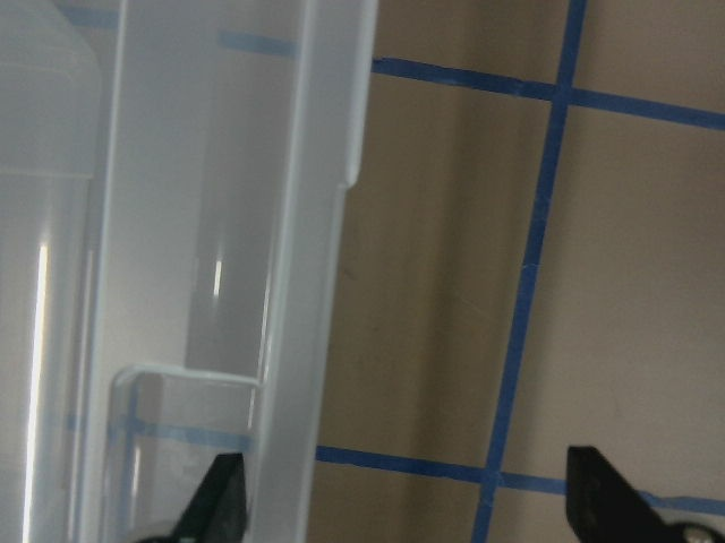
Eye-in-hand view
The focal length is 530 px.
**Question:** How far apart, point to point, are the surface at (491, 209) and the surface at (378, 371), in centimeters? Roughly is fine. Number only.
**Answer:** 12

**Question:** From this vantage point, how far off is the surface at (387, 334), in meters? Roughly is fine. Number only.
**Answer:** 0.33

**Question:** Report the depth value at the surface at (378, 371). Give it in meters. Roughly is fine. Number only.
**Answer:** 0.33

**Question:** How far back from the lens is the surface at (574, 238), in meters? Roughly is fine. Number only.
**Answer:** 0.32

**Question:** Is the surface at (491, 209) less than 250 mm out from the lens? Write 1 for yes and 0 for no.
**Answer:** 0

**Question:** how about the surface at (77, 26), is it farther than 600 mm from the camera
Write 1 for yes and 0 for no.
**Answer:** 0

